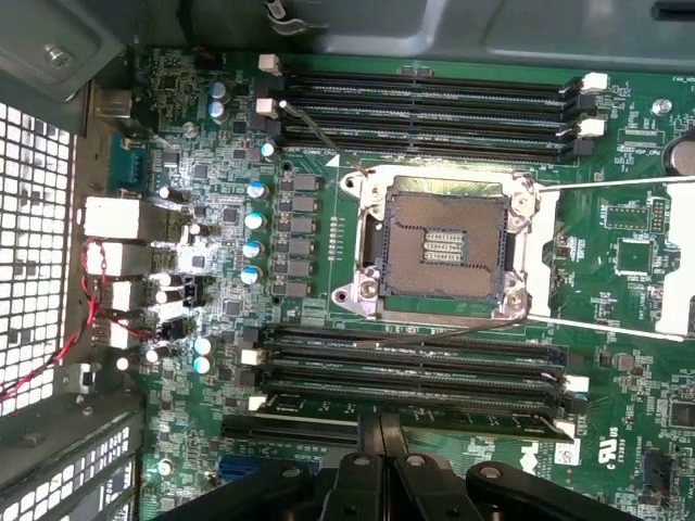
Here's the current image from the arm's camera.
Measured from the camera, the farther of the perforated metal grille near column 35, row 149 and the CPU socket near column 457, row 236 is the CPU socket.
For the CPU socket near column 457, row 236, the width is 8.6 centimeters.
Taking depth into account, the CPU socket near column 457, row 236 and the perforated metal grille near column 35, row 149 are 18.1 centimeters apart.
